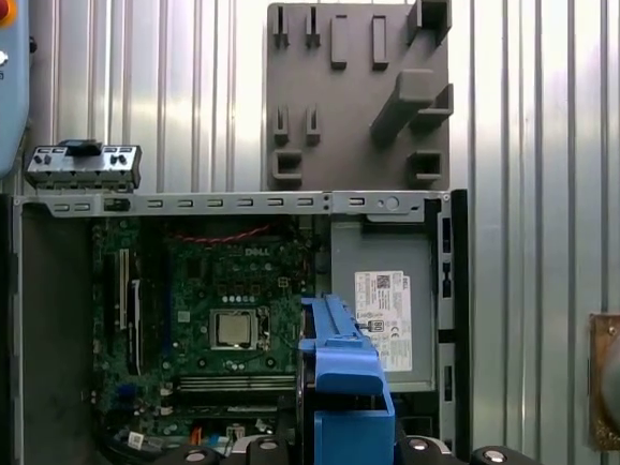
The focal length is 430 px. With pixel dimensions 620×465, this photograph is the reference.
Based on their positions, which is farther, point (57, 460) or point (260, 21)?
point (260, 21)

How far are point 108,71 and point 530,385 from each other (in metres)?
0.61

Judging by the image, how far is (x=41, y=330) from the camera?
1.123ft

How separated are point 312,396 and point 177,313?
37.5 cm

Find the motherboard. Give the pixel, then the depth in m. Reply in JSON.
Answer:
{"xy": [230, 326], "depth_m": 0.454}

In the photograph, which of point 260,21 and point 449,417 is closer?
point 449,417

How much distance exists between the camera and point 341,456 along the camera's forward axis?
0.355 feet

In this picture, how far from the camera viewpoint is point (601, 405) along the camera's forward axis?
1.557 feet

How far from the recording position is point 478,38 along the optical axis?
49.9cm

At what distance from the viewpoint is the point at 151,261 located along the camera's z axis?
1.352ft

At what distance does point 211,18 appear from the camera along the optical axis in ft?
1.61

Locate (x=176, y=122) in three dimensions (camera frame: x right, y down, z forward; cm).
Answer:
(-15.2, -12.5, 48.6)

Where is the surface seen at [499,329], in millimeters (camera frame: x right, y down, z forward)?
(219, 112, 485)

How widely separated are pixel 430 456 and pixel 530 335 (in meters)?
0.45

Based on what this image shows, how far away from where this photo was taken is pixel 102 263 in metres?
0.46

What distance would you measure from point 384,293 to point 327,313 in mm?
155

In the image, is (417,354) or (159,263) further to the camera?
(159,263)

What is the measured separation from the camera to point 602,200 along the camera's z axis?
49.3cm
